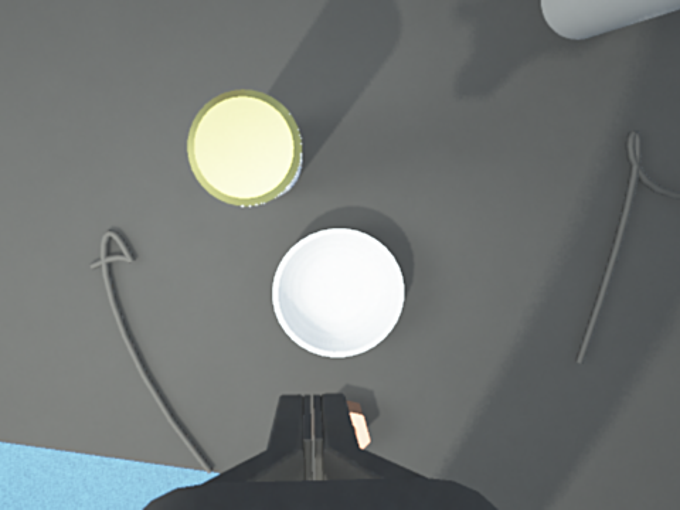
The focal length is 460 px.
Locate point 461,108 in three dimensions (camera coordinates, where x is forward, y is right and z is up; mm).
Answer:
(347, 88, 108)

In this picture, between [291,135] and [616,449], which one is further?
[616,449]

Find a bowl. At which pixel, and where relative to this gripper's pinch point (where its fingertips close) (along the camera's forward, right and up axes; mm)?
[337,292], offset (203, 7, 24)

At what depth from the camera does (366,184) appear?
34.9 centimetres

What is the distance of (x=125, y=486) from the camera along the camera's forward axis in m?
1.167

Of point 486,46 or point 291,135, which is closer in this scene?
point 291,135

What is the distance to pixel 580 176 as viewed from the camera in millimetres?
362

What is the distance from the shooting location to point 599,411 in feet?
1.293

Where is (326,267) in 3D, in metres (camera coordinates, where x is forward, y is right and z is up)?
(0.352, -0.011, -0.009)

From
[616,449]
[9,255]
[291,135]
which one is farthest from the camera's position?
[616,449]

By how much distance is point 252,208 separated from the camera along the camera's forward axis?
34.5cm

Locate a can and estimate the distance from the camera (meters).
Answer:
(245, 148), 0.208 meters

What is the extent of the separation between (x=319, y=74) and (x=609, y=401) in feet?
1.142

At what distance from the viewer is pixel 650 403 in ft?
1.301

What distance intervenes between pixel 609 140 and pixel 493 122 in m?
0.089

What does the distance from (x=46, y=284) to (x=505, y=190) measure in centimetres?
35.8

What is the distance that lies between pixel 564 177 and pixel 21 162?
405 millimetres

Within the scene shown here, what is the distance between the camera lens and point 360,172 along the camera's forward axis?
13.67 inches

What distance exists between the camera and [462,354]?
1.235ft
